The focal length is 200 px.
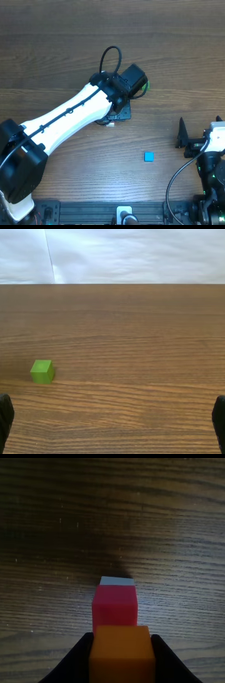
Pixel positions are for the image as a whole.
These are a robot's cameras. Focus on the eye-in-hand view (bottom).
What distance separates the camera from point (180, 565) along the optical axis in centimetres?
15.8

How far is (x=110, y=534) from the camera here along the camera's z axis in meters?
0.15

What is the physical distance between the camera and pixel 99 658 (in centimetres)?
7.9

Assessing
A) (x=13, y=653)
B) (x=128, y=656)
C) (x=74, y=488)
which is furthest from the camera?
(x=13, y=653)

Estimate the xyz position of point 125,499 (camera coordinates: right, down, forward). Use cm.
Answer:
(0.9, -5.1, 14.6)

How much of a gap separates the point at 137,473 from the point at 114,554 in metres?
0.06

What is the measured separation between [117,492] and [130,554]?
4.6 centimetres

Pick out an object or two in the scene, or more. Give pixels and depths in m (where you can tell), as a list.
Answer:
- white cube [115,580]
- red cube [114,607]: 0.115 m
- orange cube [118,658]: 0.078 m

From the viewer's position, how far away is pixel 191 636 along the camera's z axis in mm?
177

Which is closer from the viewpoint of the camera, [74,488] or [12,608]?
[74,488]

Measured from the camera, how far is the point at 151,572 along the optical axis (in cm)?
16.1

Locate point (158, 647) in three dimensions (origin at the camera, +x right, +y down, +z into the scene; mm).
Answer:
(19, 31, 81)

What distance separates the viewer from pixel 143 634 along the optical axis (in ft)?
0.30

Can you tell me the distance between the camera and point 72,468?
0.14 metres

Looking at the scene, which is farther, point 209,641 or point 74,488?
point 209,641

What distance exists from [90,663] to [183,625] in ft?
0.39

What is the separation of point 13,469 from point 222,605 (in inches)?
7.56

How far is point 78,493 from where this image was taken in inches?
5.75
